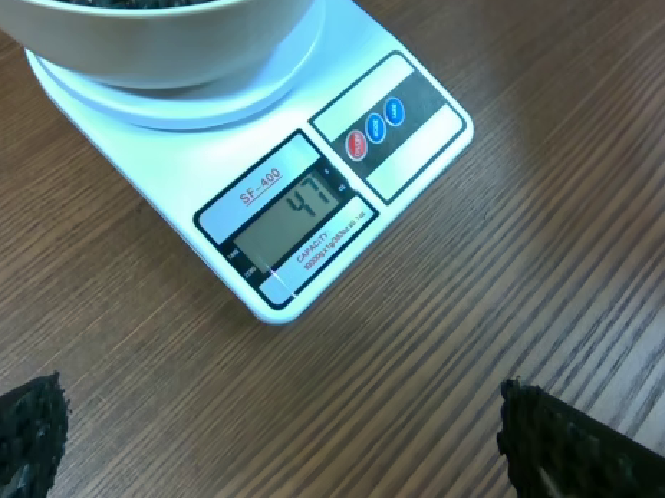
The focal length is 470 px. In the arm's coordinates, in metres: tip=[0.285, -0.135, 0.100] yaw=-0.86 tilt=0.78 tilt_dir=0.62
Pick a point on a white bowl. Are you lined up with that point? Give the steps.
White bowl: at (158, 48)
Where the gripper would land if it went straight down: (264, 399)
Error right in the image ~ -0.041 m
Error up in the image ~ 0.108 m
Image right, in the arm's axes = (cos(yaw), sin(yaw)) = (cos(-0.86), sin(-0.86)) = (0.652, -0.758)
Image up, in the arm's axes = (-sin(yaw), cos(yaw)) = (0.758, 0.652)
Move = error right * image right + error up * image up = -0.041 * (0.652, -0.758) + 0.108 * (0.758, 0.652) = (0.055, 0.101) m
Goal = tip + move = (0.285, -0.135) + (0.055, 0.101) = (0.340, -0.034) m
Length of the move = sqrt(0.055**2 + 0.101**2) = 0.115 m
Lined up (within 0.02 m)? 0.115 >= 0.02, so no
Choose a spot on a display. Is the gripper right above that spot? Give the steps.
Display: at (299, 210)
Where the gripper would land if it went straight down: (264, 399)
Error right in the image ~ 0.012 m
Error up in the image ~ 0.082 m
Image right, in the arm's axes = (cos(yaw), sin(yaw)) = (cos(-0.86), sin(-0.86)) = (0.652, -0.758)
Image up, in the arm's axes = (-sin(yaw), cos(yaw)) = (0.758, 0.652)
Move = error right * image right + error up * image up = 0.012 * (0.652, -0.758) + 0.082 * (0.758, 0.652) = (0.070, 0.044) m
Goal = tip + move = (0.285, -0.135) + (0.070, 0.044) = (0.355, -0.091) m
Length of the move = sqrt(0.070**2 + 0.044**2) = 0.083 m
Lined up (within 0.02 m)? 0.083 >= 0.02, so no
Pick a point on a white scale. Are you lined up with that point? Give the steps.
White scale: at (280, 158)
Where the gripper would land if it went straight down: (264, 399)
Error right in the image ~ 0.003 m
Error up in the image ~ 0.105 m
Image right, in the arm's axes = (cos(yaw), sin(yaw)) = (cos(-0.86), sin(-0.86)) = (0.652, -0.758)
Image up, in the arm's axes = (-sin(yaw), cos(yaw)) = (0.758, 0.652)
Move = error right * image right + error up * image up = 0.003 * (0.652, -0.758) + 0.105 * (0.758, 0.652) = (0.082, 0.066) m
Goal = tip + move = (0.285, -0.135) + (0.082, 0.066) = (0.367, -0.069) m
Length of the move = sqrt(0.082**2 + 0.066**2) = 0.105 m
Lined up (within 0.02 m)? 0.105 >= 0.02, so no
